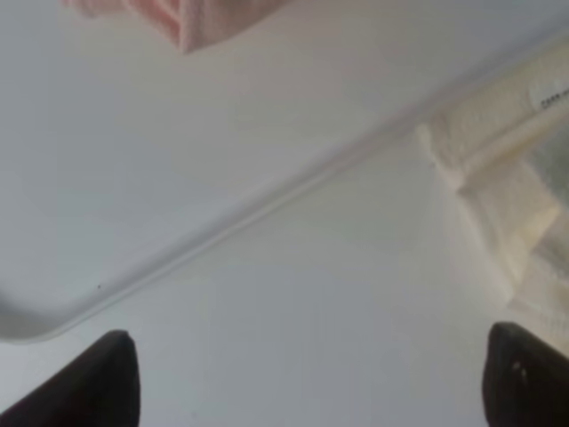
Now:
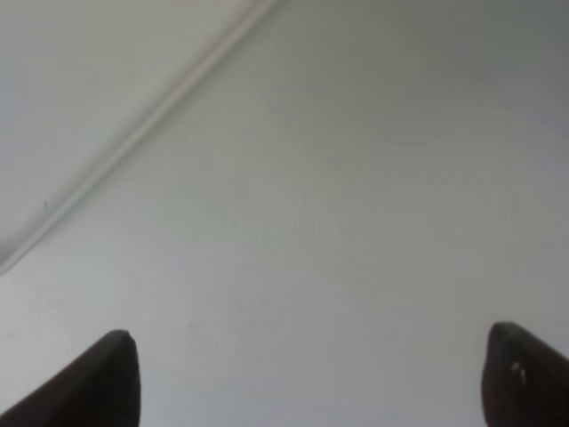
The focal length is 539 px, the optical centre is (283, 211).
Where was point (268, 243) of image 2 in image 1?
[276, 352]
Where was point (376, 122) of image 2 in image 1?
[383, 270]
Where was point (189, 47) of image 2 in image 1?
[249, 185]
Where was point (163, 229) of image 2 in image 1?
[189, 323]
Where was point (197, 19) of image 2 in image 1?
[260, 166]
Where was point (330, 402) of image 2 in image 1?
out of view
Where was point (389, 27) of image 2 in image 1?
[406, 200]
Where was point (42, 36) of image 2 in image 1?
[135, 154]
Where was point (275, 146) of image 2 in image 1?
[298, 272]
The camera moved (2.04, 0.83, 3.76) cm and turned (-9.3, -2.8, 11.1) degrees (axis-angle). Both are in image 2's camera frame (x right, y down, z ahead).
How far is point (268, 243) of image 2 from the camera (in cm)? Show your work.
Match in image 1: (276, 352)
Lens distortion: small
With the camera's turn undone = (276, 352) rotated by (9.3, 2.8, -11.1) degrees = (320, 258)
Shift in x = 320 − 268 = 52 px
Pixels from centre = 320 − 283 = 37 px
Depth = (focal length × move right − pixels from centre × move ahead) ÷ shift = (539 × 2.04 − 37 × 3.76) ÷ 52 = (1099.56 − 139.12) ÷ 52 = 960.44 ÷ 52 = 18.5 cm
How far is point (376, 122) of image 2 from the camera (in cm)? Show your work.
Match in image 1: (383, 270)
Lens distortion: small
With the camera's turn undone = (383, 270) rotated by (9.3, 2.8, -11.1) degrees = (411, 160)
Shift in y = 160 − 122 = 38 px
Pixels from centre = 160 − 211 = -51 px
Depth = (focal length × move down − pixels from centre × move ahead) ÷ shift = (539 × 0.83 − (-51) × 3.76) ÷ 38 = (447.37 − (-191.76)) ÷ 38 = 639.13 ÷ 38 = 16.8 cm
